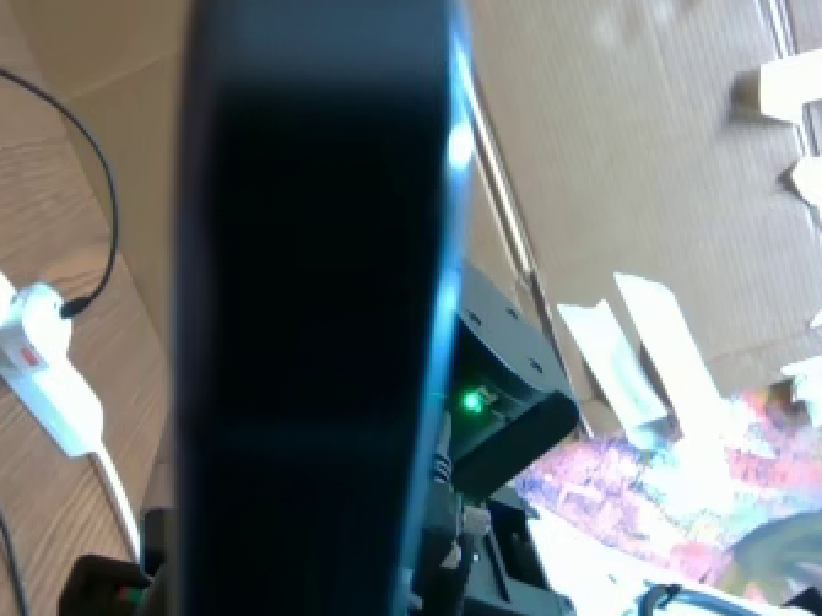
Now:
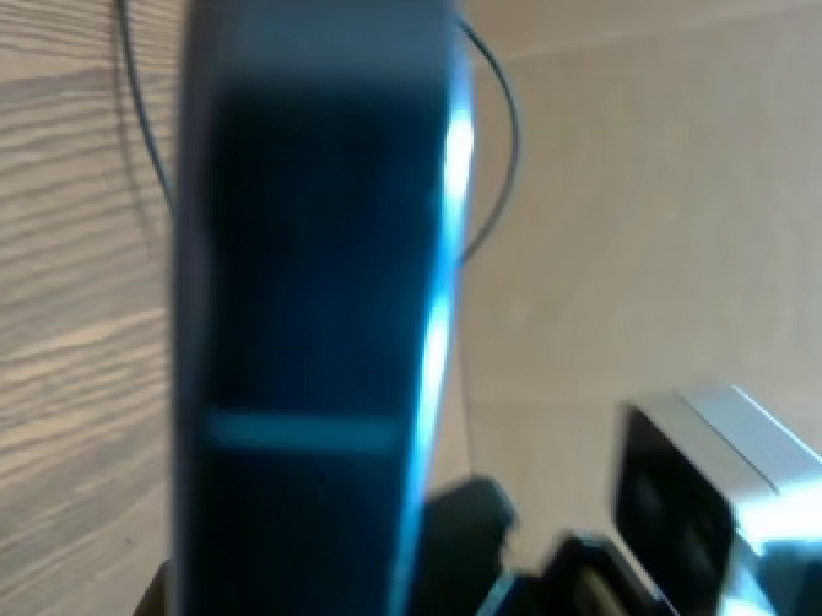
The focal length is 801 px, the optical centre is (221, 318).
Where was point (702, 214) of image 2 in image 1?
hidden
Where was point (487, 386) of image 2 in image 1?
hidden
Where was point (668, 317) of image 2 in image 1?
hidden
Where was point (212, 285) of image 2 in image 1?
on the gripper
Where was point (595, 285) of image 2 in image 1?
hidden
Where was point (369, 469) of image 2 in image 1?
on the gripper
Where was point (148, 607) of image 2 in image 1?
on the gripper
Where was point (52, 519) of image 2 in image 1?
out of view
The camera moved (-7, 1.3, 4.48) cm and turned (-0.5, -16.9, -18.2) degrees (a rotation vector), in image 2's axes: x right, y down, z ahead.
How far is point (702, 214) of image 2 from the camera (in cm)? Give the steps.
In image 1: hidden, so can't triangulate
Depth ~ 78.2 cm
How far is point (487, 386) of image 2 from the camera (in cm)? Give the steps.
In image 1: hidden, so can't triangulate
Depth ~ 93.9 cm
